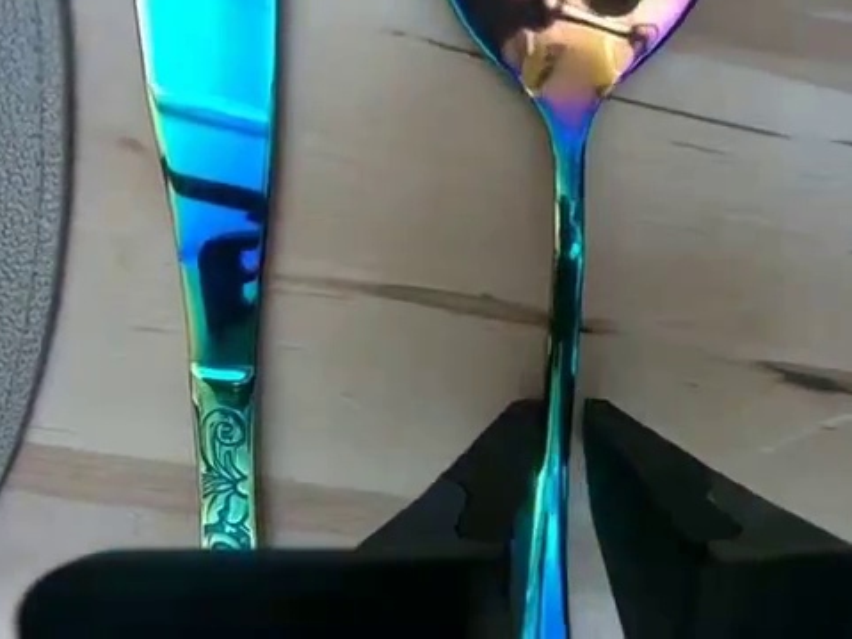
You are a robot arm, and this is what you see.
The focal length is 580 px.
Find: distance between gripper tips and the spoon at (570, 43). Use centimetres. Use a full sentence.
Measured from the fingertips, the spoon at (570, 43) is 6.5 cm away.
